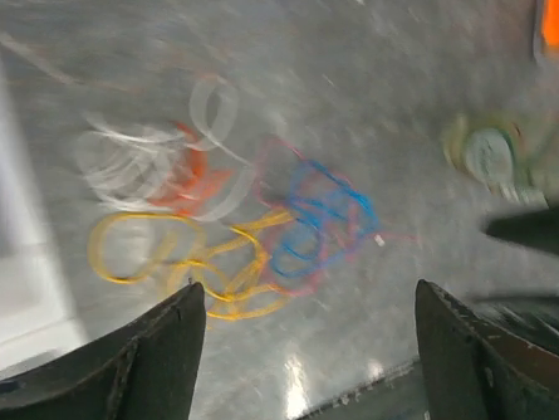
Input: How far into the scene is the spot at x=151, y=385, counting from the camera?
Output: 0.099 m
Input: How far into the scene is the spot at x=239, y=107, counting from the camera?
Output: 0.337 m
Input: How far into the scene is the spot at x=141, y=387, counting from the camera?
Output: 0.094 m
Input: How far into the scene is the spot at x=410, y=255, counting from the camera?
Output: 0.472 m
Input: How far into the scene is the spot at x=10, y=185, counting from the camera?
Output: 0.215 m
Input: How far into the scene is the spot at x=165, y=404, counting from the camera?
Output: 0.108 m
